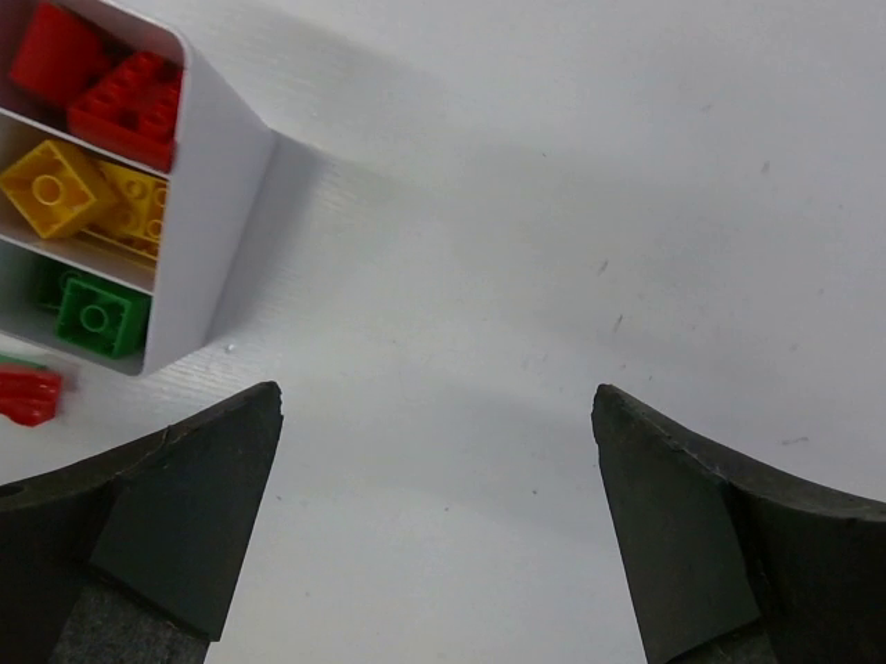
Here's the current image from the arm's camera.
If this photo were flipped horizontally, which side would the green brick at (103,317) be on, left or right? -> right
With pixel x growing to the right, is the gripper's x-coordinate smaller or larger than the yellow brick at (57,187)'s in the camera image? -> larger
Mirror this picture across its horizontal midline: is the green brick at (103,317) now right or left of centre? -> left
